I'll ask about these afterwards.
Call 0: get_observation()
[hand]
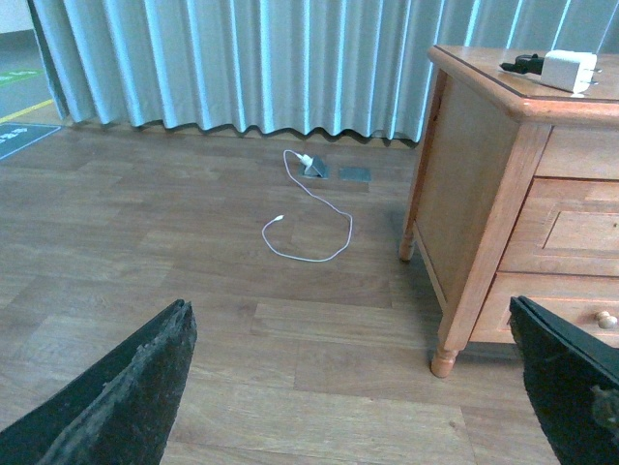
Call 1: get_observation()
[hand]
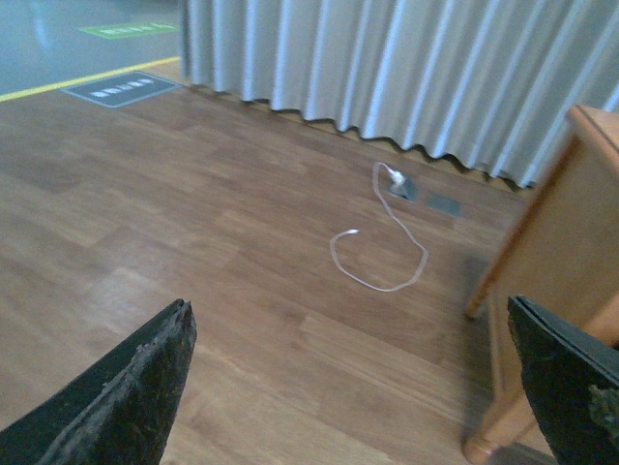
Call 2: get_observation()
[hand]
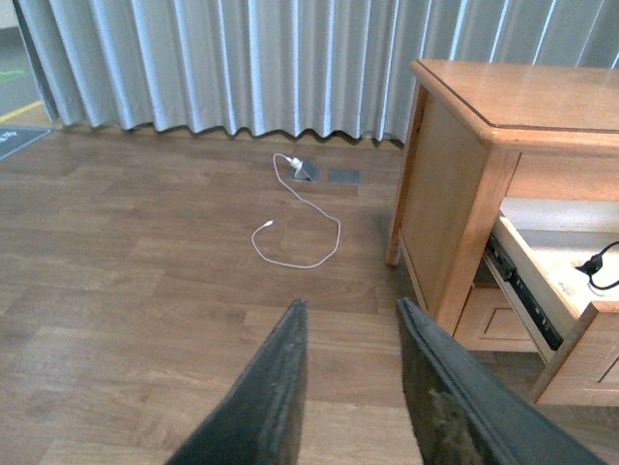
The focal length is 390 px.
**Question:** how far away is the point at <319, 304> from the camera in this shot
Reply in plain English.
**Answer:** The point at <319, 304> sits 92.5 cm from the camera.

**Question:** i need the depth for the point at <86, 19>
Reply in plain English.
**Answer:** The point at <86, 19> lies at roughly 152.6 cm from the camera.

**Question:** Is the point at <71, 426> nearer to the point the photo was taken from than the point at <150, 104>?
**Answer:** yes

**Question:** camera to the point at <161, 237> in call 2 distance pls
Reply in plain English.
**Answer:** The camera is separated from the point at <161, 237> in call 2 by 113.8 cm.

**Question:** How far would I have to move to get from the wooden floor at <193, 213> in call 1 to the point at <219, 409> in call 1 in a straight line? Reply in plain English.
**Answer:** The straight-line distance between the wooden floor at <193, 213> in call 1 and the point at <219, 409> in call 1 is 61.5 cm.

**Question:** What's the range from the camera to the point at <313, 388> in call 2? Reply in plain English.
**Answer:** Measured from the camera, the point at <313, 388> in call 2 is 73.3 cm away.

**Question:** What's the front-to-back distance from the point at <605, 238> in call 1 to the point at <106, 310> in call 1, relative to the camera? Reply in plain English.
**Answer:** Measured from the camera, the point at <106, 310> in call 1 sits behind the point at <605, 238> in call 1 by 34.0 cm.

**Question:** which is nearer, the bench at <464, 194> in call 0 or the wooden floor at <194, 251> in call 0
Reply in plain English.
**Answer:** The nearer to the camera, of the bench at <464, 194> in call 0 and the wooden floor at <194, 251> in call 0, is the bench.

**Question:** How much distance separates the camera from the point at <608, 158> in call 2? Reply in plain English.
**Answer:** The point at <608, 158> in call 2 sits 45.6 cm from the camera.

